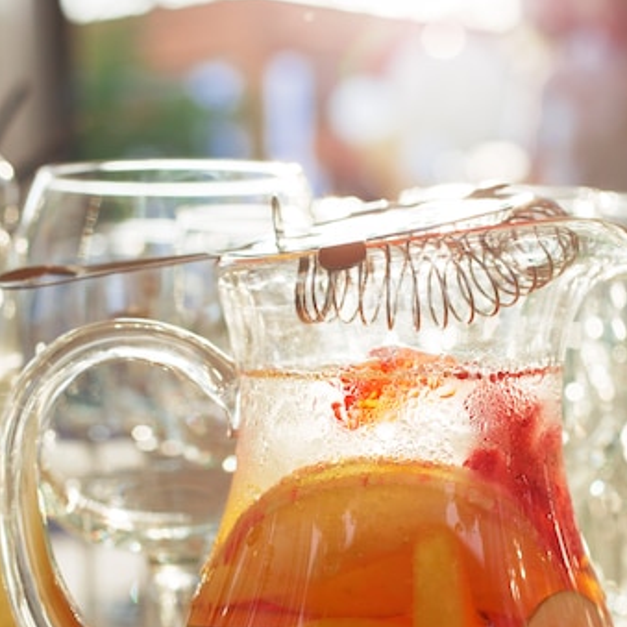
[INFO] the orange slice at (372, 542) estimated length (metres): 0.08
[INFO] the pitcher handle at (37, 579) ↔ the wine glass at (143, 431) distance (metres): 0.12
